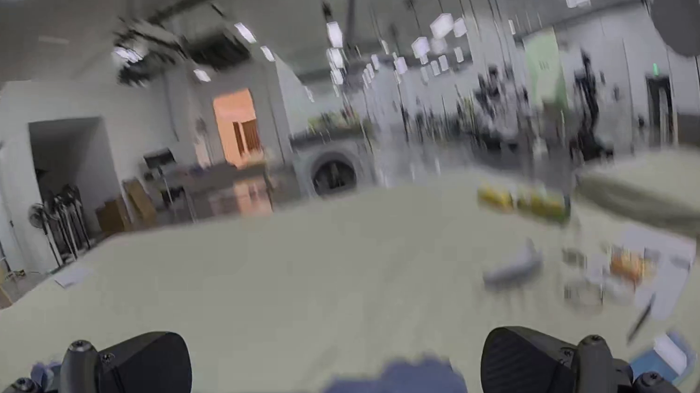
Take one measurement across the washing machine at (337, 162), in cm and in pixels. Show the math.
Physical size ≈ 62.6 cm
Opposite edges: (294, 167), (373, 159)
Apparent size = sqrt((373 - 294)^2 + (167 - 159)^2) = 79 px
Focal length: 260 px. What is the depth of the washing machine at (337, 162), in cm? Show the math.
Distance from the camera = focal length * physical size / apparent size = 260 * 62.6 / 79 = 206.0 cm
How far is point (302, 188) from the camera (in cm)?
211.8
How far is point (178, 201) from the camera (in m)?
5.520
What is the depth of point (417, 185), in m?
1.019
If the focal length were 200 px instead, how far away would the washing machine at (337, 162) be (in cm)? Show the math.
Distance from the camera = focal length * physical size / apparent size = 200 * 62.6 / 79 = 158.5 cm
